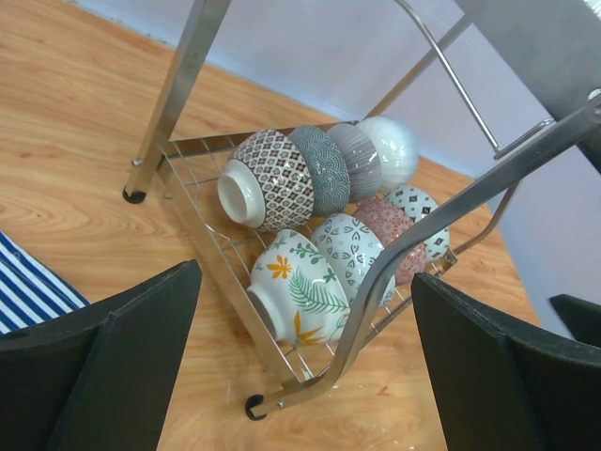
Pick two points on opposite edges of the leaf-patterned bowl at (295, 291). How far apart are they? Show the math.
Actual span ≈ 9.8 cm
Edges: (268, 247), (327, 342)
Span in the image = √((327 − 268)² + (342 − 247)²) = 112 px
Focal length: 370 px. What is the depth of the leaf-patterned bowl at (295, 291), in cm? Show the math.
Distance = focal length × actual span / span in the image = 370 × 9.8 / 112 = 32.4 cm
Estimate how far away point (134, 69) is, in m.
0.49
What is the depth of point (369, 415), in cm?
43.2
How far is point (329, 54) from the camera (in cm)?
63.8
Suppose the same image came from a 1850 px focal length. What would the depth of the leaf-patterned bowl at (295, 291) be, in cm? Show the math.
Distance = focal length × actual span / span in the image = 1850 × 9.8 / 112 = 161.9 cm
